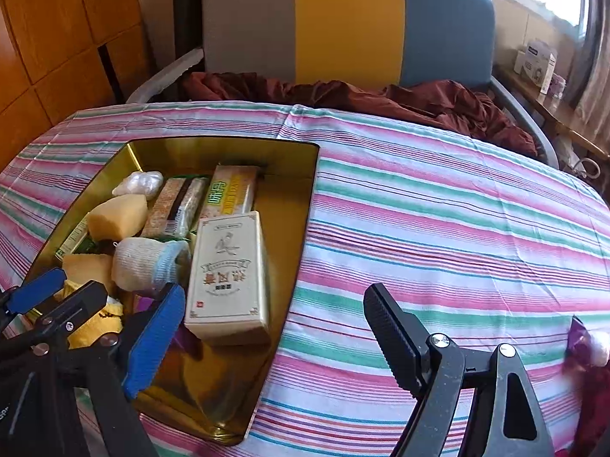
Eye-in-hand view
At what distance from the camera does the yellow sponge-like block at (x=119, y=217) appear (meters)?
It's roughly 0.230 m from the lens.
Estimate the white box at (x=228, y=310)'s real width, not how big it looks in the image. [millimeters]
54 mm, roughly.
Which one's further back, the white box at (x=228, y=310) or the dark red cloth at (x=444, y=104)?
The dark red cloth is further away.
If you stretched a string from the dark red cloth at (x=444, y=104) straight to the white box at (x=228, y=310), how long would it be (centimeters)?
Approximately 59.2 cm.
